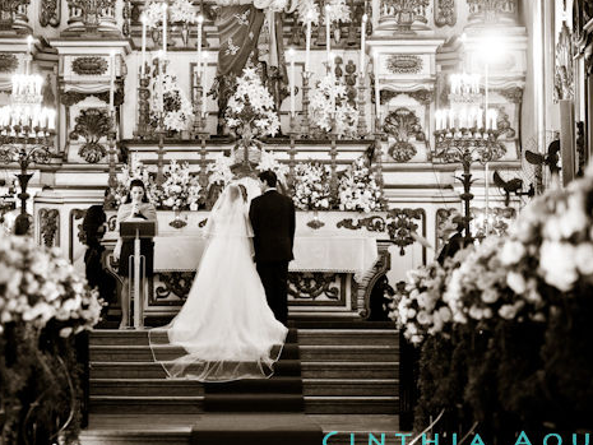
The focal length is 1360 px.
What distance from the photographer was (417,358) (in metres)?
12.6

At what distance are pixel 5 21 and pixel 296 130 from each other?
446 cm

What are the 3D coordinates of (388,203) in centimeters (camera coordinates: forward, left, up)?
(1861, -125, 26)

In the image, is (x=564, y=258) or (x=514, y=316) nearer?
(x=564, y=258)

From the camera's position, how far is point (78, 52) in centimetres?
1937

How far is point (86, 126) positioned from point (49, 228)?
1.58 m

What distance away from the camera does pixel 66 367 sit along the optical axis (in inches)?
427

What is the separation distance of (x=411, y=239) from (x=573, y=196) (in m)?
9.88

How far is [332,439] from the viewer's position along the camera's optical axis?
39.6ft

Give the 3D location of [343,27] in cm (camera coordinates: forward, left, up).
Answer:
(2032, -71, 292)

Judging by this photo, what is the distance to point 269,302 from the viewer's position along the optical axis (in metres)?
15.0

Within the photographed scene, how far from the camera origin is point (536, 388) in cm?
725

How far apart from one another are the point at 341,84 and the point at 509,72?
2387 millimetres

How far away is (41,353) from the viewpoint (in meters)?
9.91

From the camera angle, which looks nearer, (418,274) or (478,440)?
(478,440)

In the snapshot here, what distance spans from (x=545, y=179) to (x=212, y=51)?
568 cm

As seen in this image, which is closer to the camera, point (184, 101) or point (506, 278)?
point (506, 278)

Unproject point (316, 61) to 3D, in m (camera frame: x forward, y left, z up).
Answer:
(20.27, -0.31, 2.40)

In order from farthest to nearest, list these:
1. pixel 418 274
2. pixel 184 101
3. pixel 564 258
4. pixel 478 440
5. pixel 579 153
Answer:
pixel 184 101, pixel 579 153, pixel 418 274, pixel 478 440, pixel 564 258

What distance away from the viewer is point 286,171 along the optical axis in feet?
60.1

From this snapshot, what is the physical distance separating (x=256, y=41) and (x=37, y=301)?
10.7m

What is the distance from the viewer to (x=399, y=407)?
12.7 metres

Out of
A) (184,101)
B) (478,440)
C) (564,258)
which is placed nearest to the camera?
(564,258)
